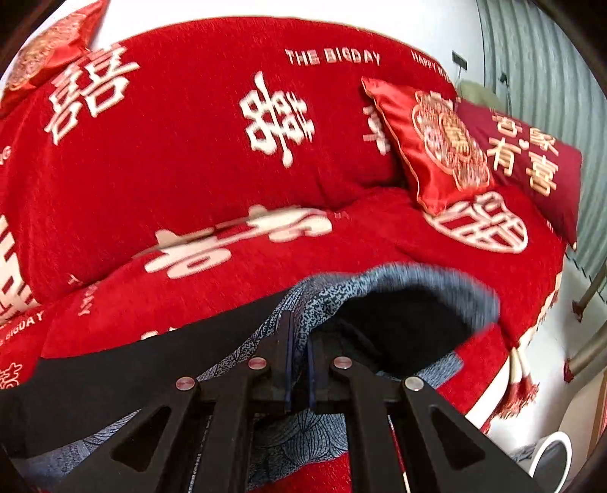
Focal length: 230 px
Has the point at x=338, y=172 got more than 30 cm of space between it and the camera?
Yes

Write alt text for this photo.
A gripper reaches towards a dark patterned cloth draped on a festive sofa decorated with Chinese characters and cushions.

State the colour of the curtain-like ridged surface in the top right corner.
Pale grey-green

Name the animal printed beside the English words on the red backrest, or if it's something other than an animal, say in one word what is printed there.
Characters

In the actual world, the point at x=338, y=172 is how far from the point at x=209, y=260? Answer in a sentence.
That's roughly 33 cm.

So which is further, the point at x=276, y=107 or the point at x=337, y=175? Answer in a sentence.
It would be the point at x=337, y=175.

